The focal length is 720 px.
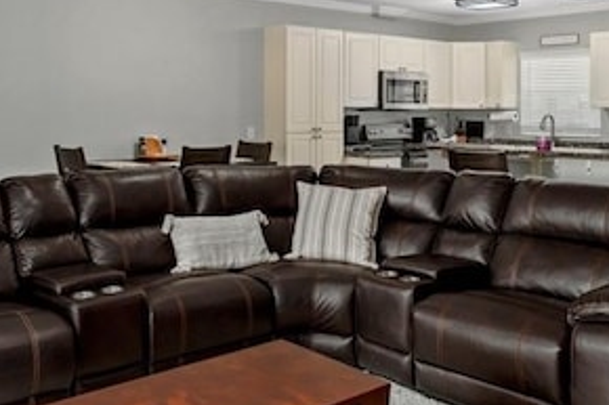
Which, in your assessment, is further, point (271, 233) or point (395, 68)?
point (395, 68)

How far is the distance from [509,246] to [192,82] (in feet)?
12.4

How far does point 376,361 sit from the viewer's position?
3727 mm

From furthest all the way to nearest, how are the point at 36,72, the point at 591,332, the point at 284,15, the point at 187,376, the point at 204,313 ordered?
1. the point at 284,15
2. the point at 36,72
3. the point at 204,313
4. the point at 591,332
5. the point at 187,376

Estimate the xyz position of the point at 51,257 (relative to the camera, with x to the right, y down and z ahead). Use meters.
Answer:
(-1.27, 0.27, 3.58)

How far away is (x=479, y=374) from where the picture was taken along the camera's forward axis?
10.7ft

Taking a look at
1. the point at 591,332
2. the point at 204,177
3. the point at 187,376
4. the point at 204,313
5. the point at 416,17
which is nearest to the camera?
the point at 187,376

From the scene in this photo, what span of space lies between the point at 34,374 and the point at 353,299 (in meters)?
1.60

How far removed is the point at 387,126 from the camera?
8383 mm

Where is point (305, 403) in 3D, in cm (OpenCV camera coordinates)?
(0, 61, 227)

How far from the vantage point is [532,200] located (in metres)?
3.85

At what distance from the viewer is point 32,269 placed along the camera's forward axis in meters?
3.51

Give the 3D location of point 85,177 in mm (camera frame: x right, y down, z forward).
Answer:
(-1202, -140, 3874)

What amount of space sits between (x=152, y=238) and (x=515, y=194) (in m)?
1.97

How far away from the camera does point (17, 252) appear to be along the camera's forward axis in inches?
139

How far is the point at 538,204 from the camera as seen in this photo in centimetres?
381

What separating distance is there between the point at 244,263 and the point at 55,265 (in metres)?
1.03

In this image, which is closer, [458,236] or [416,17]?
[458,236]

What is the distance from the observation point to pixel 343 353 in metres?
3.84

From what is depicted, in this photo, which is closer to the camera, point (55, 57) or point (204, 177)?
point (204, 177)

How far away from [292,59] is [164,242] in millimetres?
3416

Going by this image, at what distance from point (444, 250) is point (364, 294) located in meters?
0.60

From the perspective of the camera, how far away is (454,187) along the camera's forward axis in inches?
164
